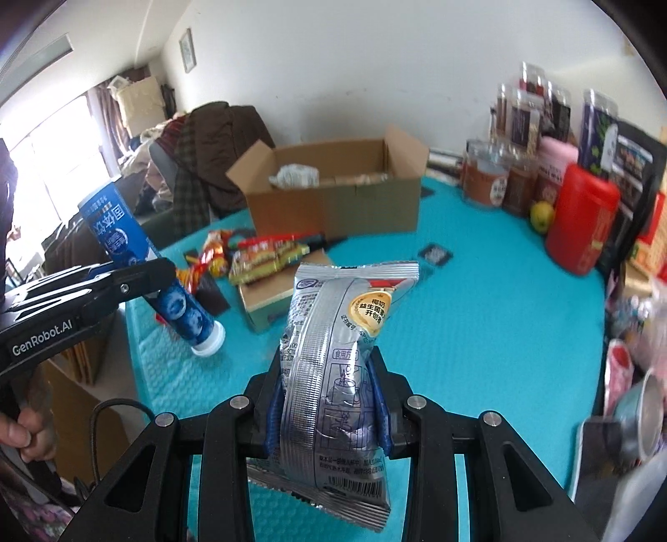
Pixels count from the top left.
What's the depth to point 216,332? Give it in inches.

7.0 in.

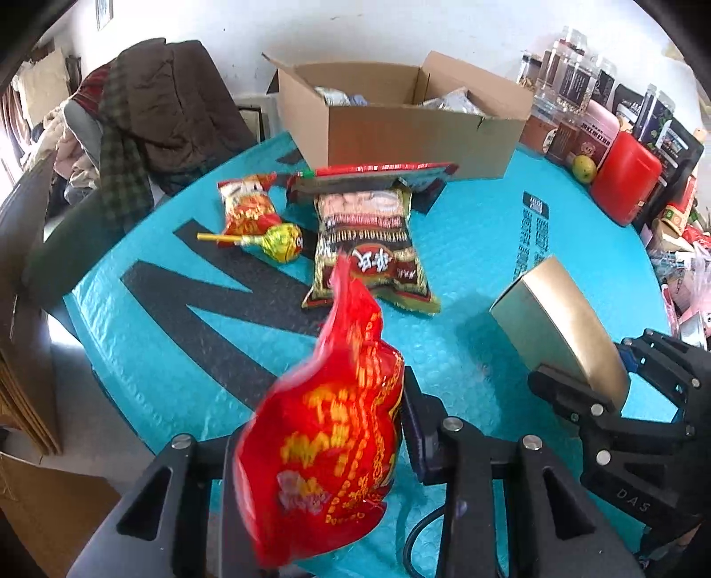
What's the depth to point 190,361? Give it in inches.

5.5 in.

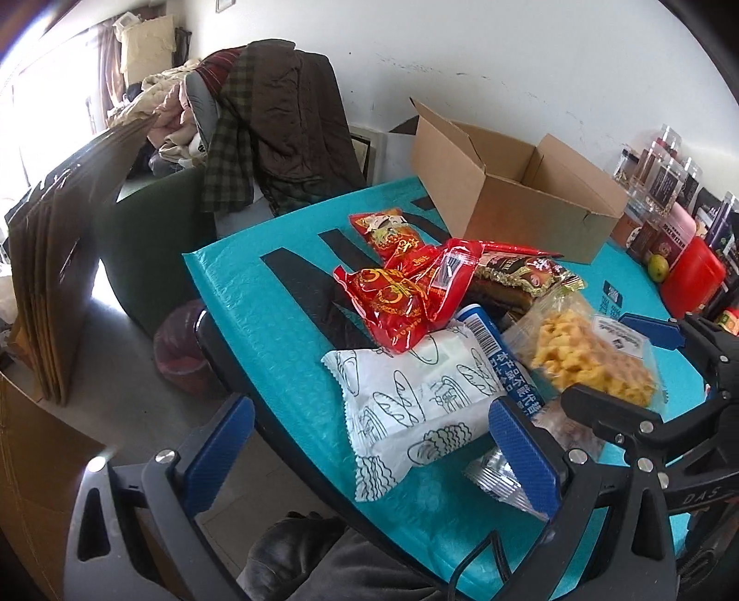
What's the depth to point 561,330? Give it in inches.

5.0 in.

